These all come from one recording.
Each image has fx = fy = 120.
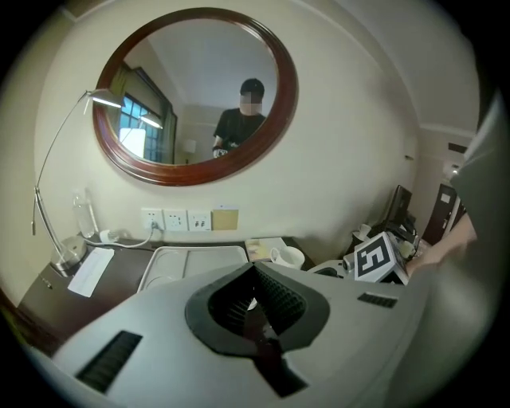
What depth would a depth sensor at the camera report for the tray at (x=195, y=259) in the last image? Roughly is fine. approx. 37 cm
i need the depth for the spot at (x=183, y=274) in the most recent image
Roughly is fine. approx. 30 cm
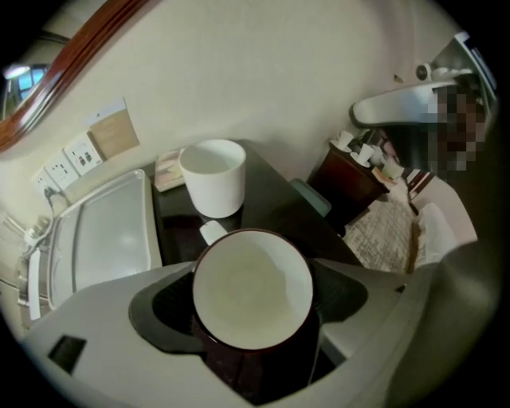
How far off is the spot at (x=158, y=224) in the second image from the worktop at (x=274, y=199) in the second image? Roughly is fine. approx. 21 cm
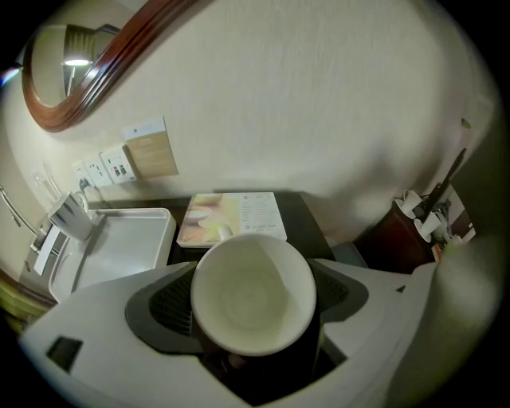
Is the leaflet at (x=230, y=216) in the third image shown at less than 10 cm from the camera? no
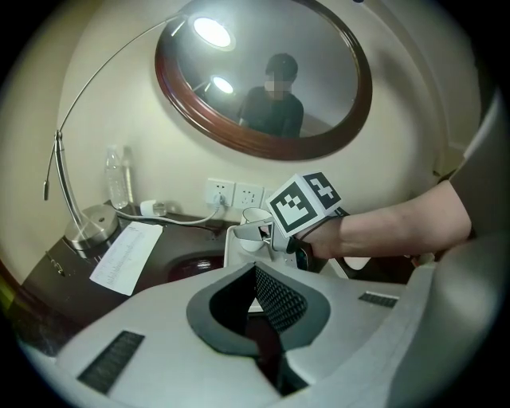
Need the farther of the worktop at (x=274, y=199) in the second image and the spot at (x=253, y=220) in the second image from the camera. the worktop at (x=274, y=199) in the second image
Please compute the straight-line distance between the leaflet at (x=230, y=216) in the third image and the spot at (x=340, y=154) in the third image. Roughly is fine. approx. 30 cm
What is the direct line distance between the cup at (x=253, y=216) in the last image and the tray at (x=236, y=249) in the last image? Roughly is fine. approx. 9 cm
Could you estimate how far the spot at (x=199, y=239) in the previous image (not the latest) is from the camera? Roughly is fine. approx. 18 cm
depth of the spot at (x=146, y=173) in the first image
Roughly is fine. approx. 32 cm
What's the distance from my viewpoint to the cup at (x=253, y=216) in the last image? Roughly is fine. approx. 29 cm
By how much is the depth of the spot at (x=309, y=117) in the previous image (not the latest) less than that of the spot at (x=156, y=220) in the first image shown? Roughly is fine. 21 cm
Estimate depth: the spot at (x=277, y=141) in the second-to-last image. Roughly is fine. approx. 22 cm
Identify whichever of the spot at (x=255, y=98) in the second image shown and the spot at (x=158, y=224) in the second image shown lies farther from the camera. the spot at (x=255, y=98) in the second image shown
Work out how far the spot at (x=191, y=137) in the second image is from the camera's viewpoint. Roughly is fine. approx. 28 cm
